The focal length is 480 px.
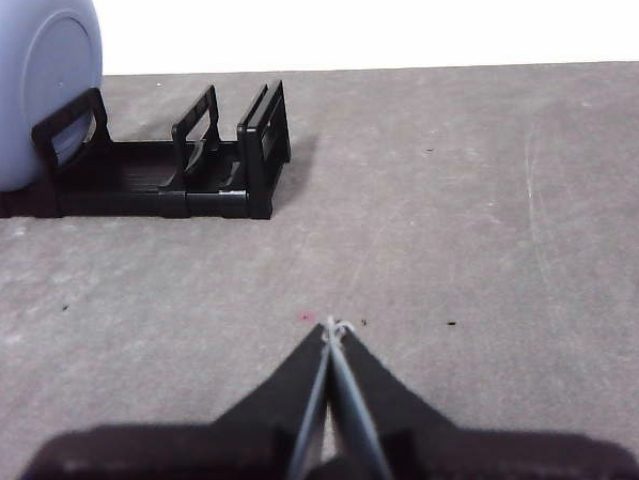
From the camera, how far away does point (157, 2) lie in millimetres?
703

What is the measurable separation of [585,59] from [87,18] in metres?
0.631

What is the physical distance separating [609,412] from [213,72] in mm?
693

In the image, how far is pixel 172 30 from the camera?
723mm

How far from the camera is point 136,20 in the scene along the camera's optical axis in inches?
28.38

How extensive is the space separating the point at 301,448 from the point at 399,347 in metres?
0.199

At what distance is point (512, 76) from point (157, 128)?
466 mm

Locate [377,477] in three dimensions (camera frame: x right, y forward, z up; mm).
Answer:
(9, 75, -37)

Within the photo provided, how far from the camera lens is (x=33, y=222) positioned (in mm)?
416

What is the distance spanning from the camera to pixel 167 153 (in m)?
0.487

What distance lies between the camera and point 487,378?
252 mm

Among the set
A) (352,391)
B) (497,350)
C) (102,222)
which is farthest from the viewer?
(102,222)

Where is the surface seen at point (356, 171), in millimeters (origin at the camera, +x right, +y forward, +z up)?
(35, 455, 65)

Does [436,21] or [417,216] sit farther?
[436,21]

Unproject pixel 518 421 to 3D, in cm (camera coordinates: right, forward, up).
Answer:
(9.6, 23.0, -8.8)

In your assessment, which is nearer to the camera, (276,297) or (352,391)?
(352,391)

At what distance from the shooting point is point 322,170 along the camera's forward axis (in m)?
0.462

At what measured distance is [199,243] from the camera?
37.6 centimetres

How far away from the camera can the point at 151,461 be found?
0.052m

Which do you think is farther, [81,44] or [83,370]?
[81,44]

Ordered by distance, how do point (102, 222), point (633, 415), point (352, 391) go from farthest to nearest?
point (102, 222) → point (633, 415) → point (352, 391)

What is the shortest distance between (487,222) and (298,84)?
1.333 feet

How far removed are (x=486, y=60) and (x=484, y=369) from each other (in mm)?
568
